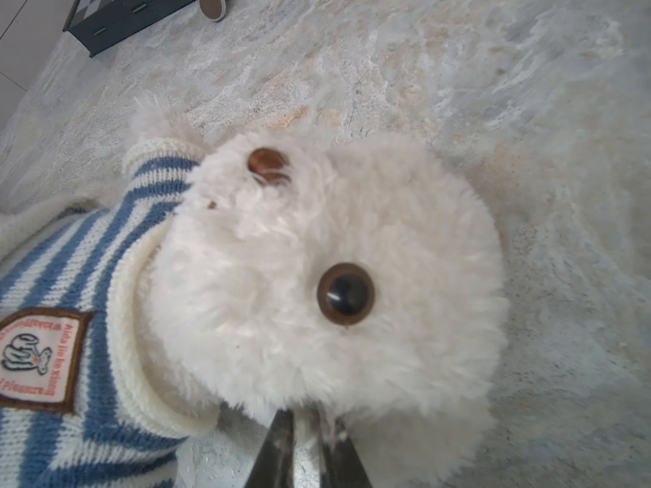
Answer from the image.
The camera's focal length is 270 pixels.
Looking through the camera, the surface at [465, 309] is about 84 mm away.
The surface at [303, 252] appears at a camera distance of 75 mm.
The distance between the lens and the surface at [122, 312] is 95 mm.
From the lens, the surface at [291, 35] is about 265 mm away.
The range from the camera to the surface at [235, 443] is 150 mm.
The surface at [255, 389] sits 78 mm from the camera.
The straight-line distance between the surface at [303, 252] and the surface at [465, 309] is 51 mm.
